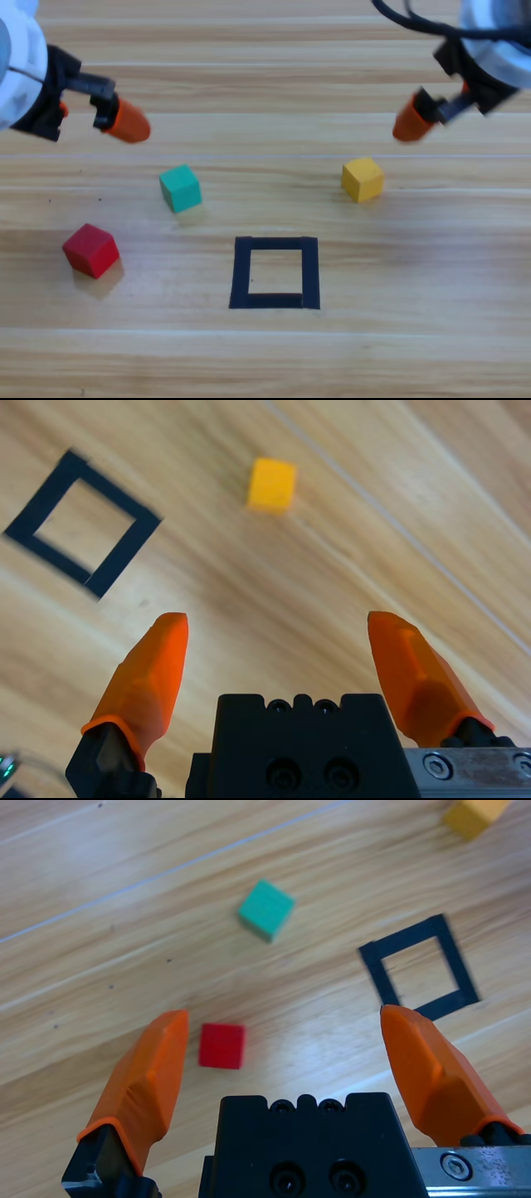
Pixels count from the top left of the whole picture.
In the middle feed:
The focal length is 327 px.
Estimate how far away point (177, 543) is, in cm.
32.2
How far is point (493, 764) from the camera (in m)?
0.075
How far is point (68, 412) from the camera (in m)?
0.291
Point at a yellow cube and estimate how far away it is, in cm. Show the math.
Position in the image: (272, 484)
Edge pixels: (249, 481), (294, 489)
Span in pixels = sqrt((294 - 249)^2 + (489 - 481)^2) = 46 px
True span: about 4.2 cm
Depth = focal length * true span / span in pixels = 327 * 4.2 / 46 = 29.9 cm
